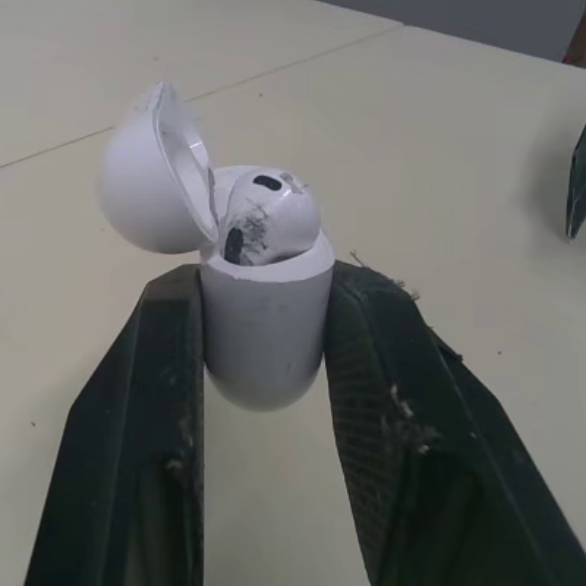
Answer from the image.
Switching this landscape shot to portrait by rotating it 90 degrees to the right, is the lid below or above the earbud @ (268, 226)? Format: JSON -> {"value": "above"}
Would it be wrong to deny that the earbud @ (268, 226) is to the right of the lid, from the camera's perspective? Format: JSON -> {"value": "yes"}
